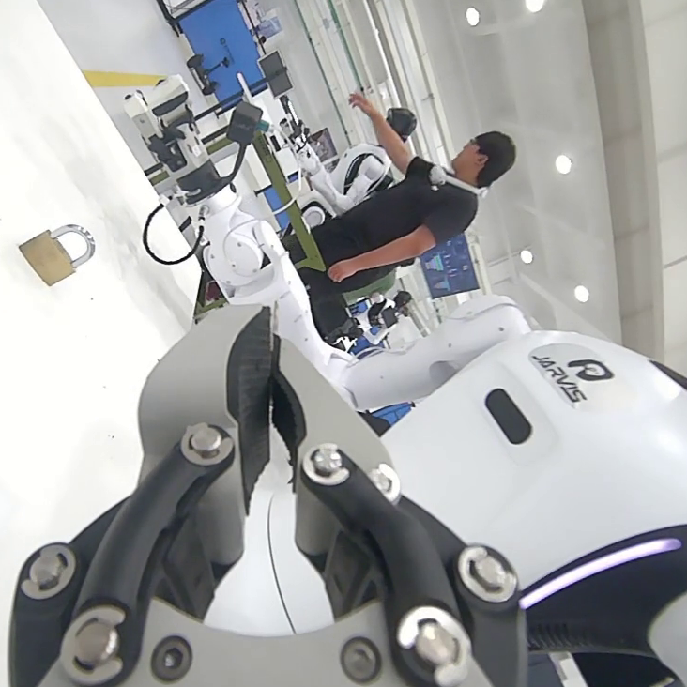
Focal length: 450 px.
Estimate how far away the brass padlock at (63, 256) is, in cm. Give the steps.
Real span ≈ 4.1 cm
Edges: (49, 231), (72, 272)
Span in the image = √((72 − 49)² + (272 − 231)²) = 47 px
Distance from the camera = focal length × real span / span in the image = 450 × 4.1 / 47 = 39.3 cm
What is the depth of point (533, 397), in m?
0.39
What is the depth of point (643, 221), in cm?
398.4
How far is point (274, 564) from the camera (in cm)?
44.7
